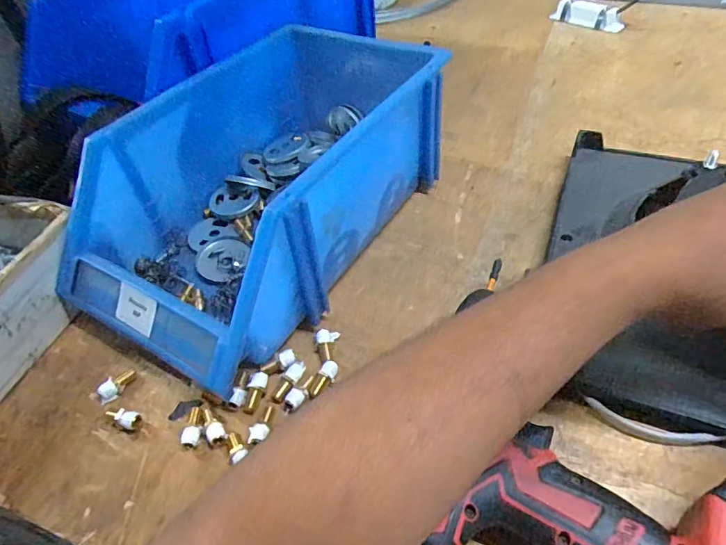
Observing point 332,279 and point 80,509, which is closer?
point 80,509

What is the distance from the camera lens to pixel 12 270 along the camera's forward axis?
0.349m

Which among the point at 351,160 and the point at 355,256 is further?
the point at 355,256

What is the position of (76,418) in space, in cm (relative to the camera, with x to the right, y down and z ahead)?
(-21.2, 10.8, 35.3)

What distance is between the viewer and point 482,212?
47.6 centimetres

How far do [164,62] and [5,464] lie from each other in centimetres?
34.5

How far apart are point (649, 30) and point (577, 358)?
2.405 ft

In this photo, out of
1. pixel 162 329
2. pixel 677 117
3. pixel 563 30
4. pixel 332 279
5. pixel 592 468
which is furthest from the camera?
pixel 563 30

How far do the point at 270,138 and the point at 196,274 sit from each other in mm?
175

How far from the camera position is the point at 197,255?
43.8 cm

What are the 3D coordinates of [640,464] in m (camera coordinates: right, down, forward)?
(0.174, 0.121, 0.301)

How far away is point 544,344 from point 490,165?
1.121 ft

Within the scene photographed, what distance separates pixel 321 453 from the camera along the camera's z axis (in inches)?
8.32

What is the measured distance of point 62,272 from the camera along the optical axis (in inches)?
15.13

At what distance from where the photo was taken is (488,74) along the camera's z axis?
2.250ft

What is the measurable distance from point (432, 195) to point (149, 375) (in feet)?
1.019

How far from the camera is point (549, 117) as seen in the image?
58.3 cm

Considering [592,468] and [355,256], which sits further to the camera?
[355,256]

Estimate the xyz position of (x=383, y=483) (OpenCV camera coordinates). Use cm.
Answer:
(0.9, 9.1, 20.7)

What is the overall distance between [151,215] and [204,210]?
5.7 centimetres

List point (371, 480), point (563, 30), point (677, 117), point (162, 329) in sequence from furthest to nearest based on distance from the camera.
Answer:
point (563, 30) > point (677, 117) > point (162, 329) > point (371, 480)

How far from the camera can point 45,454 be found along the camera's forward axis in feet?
1.102

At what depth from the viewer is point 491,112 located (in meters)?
0.602
